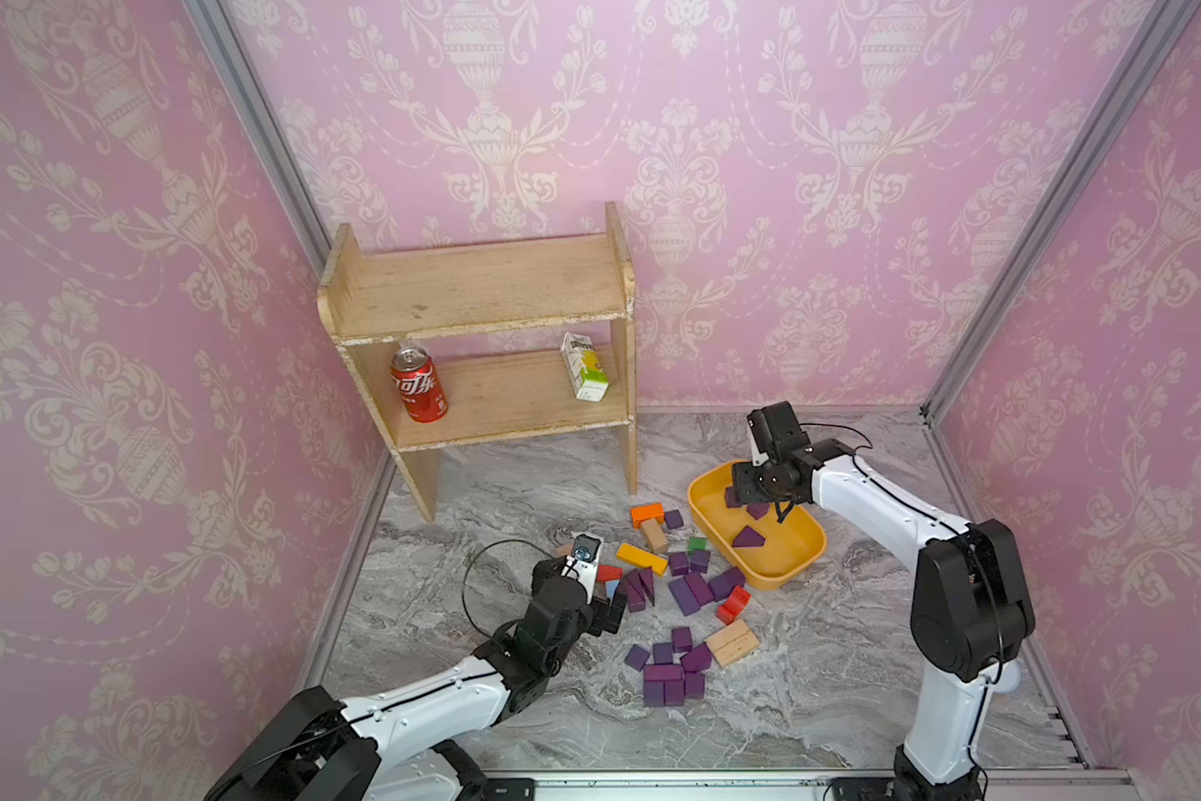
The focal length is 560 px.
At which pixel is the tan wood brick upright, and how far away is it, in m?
(657, 541), 0.993 m
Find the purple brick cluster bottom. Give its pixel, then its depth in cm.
(673, 677), 85.6 cm
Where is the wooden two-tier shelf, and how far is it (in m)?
(492, 397), 0.959 m
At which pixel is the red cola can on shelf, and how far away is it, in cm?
(414, 377), 83.9 cm
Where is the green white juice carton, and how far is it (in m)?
(584, 365), 0.924 m
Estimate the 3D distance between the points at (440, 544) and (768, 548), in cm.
59.8
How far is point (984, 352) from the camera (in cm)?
110.5
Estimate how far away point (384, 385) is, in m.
0.849
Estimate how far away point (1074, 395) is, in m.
0.879
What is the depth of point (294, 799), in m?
0.418
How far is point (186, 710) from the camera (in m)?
0.693
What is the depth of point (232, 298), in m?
0.770
